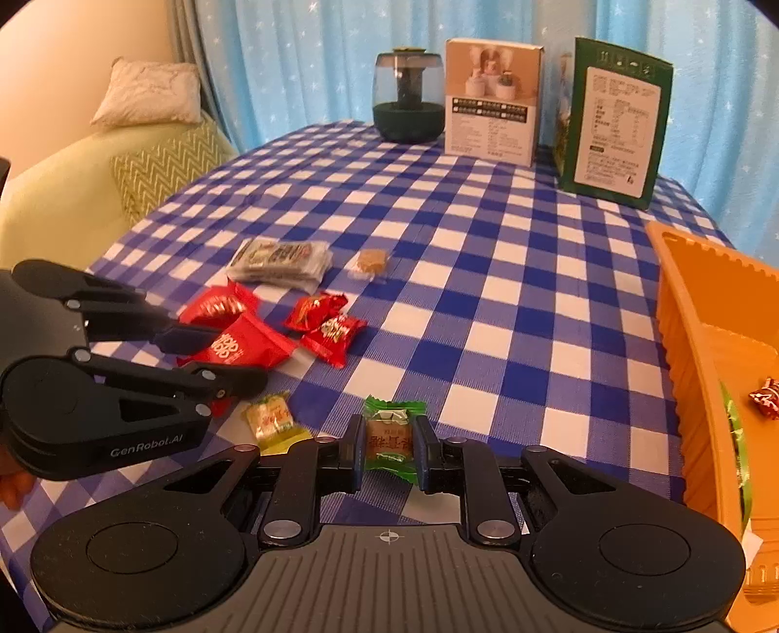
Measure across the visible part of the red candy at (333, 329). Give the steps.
True size ~ 2.9 cm
Endpoints: (320, 357), (342, 314)
Size in pixels = sqrt((342 - 320)**2 + (357 - 314)**2) = 48 px
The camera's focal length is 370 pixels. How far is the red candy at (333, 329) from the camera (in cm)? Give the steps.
Distance = focal length * true size / size in pixels = 370 * 2.9 / 48 = 22.4 cm
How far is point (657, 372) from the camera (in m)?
0.20
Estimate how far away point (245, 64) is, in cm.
93.5
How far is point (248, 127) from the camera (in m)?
1.17
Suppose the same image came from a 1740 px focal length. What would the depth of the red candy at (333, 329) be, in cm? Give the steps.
Distance = focal length * true size / size in pixels = 1740 * 2.9 / 48 = 105.1 cm
